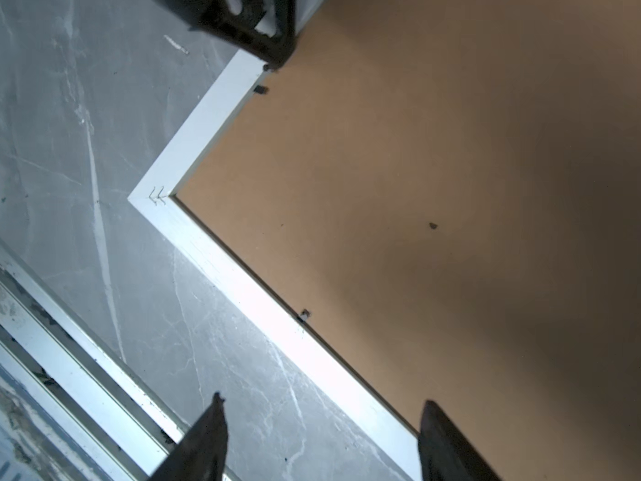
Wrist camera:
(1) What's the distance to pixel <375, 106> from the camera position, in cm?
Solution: 17.0 cm.
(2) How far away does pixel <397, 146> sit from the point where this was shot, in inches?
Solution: 6.7 in.
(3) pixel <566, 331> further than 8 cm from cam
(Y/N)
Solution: Y.
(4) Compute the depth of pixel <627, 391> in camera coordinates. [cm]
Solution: 16.7 cm.
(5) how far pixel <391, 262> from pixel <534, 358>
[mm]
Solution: 93 mm.
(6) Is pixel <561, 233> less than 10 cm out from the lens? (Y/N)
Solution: N.
